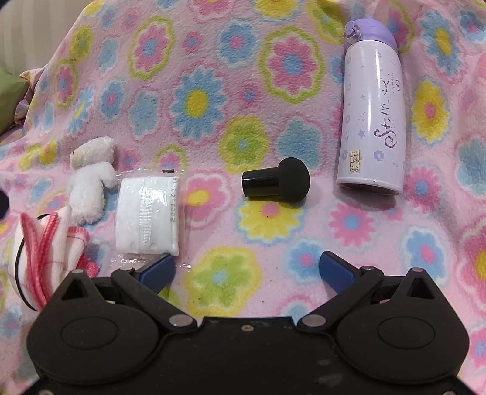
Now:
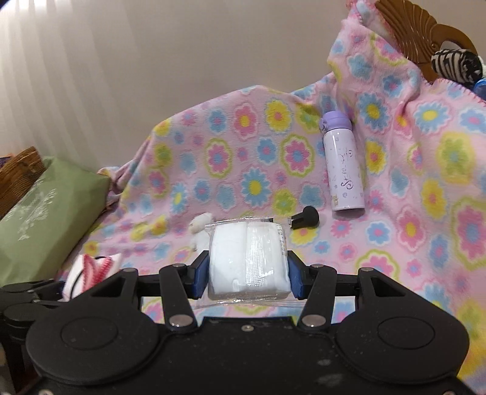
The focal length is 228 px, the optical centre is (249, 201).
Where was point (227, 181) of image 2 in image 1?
[152, 86]
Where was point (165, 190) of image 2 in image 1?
[71, 97]
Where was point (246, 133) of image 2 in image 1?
[210, 11]
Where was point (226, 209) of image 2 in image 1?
[138, 135]
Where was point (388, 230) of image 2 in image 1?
[441, 253]
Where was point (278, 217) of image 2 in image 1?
[225, 169]
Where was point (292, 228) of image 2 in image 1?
[248, 196]
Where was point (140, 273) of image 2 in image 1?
[6, 221]
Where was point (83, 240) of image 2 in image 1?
out of view
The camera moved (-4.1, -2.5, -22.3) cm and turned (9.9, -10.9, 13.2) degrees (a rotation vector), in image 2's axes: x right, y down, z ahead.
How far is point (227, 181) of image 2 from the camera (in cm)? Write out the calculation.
Same point in image 1: (152, 86)
Lens distortion: too large to triangulate
Depth ≈ 47.6 cm
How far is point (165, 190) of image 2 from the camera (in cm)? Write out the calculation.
Same point in image 1: (71, 97)
Lens distortion: too large to triangulate
Depth ≈ 53.2 cm
